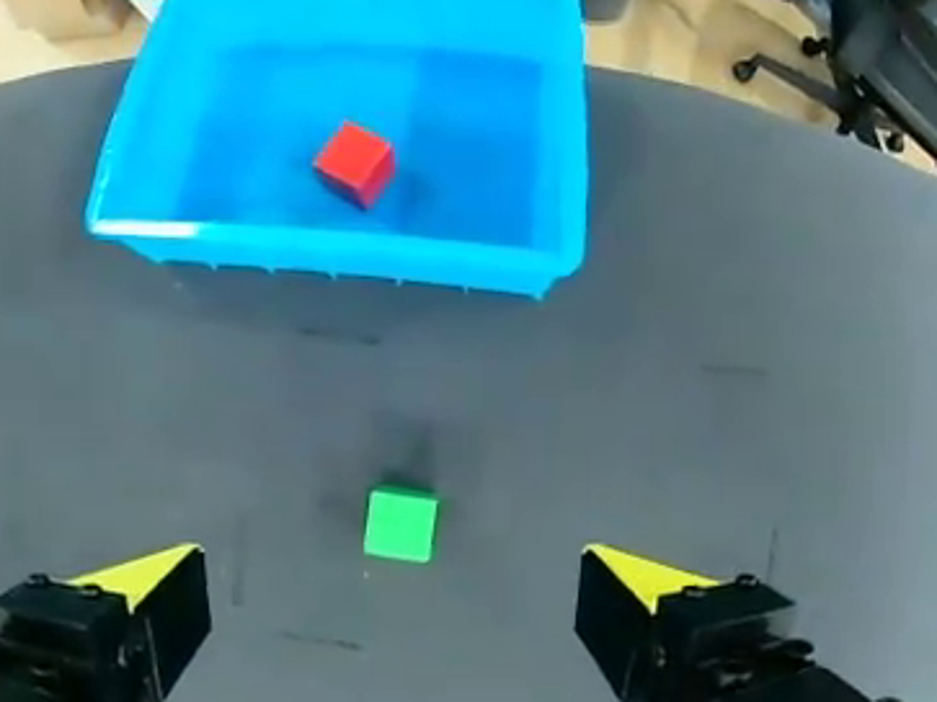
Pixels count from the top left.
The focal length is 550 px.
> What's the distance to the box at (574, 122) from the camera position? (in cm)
20.9
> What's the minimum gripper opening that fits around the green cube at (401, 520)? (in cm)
3.3
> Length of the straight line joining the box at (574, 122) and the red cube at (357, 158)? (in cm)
10.5
